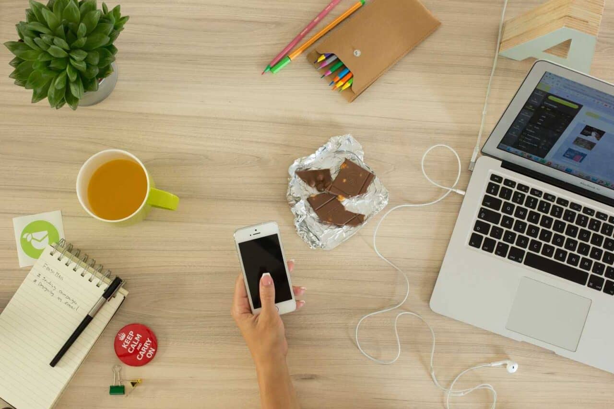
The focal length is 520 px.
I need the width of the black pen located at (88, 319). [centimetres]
1.0 centimetres
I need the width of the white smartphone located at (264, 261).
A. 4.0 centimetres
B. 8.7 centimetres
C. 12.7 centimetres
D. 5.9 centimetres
D
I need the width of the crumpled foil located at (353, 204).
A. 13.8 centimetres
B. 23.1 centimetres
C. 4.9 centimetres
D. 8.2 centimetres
A
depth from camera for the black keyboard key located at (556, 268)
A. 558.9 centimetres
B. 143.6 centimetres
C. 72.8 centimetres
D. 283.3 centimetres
C
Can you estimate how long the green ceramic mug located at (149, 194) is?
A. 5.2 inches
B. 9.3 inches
A
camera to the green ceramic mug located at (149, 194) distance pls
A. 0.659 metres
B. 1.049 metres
A
